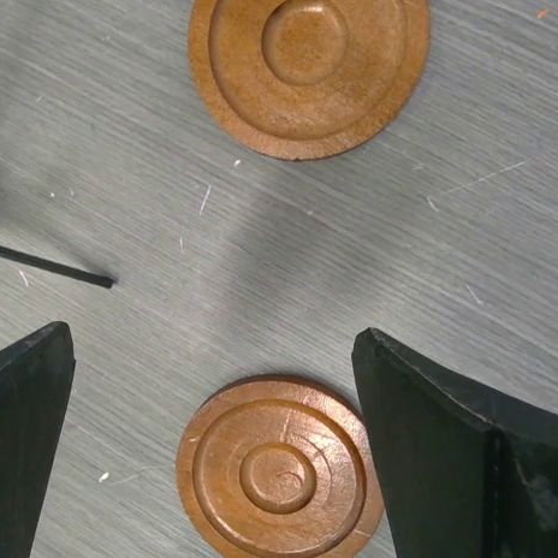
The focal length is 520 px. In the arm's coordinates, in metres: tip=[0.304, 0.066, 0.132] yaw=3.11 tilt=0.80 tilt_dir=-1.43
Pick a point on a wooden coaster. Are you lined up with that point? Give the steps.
Wooden coaster: at (308, 47)
Where the gripper would land, going straight down: (257, 289)
Error right in the image ≈ 0.024 m
Error up in the image ≈ 0.116 m
Image right, in the arm's axes = (cos(yaw), sin(yaw)) = (cos(3.11), sin(3.11)) = (-1.000, 0.032)
Image up, in the arm's axes = (-sin(yaw), cos(yaw)) = (-0.032, -1.000)
Move = error right × image right + error up × image up = 0.024 × (-1.000, 0.032) + 0.116 × (-0.032, -1.000) = (-0.028, -0.115) m
Target = tip + move = (0.304, 0.066) + (-0.028, -0.115) = (0.276, -0.049) m
Distance to move = √((-0.028)² + (-0.115)²) = 0.118 m
Lined up (within 0.02 m)? 0.118 ≥ 0.02, so no
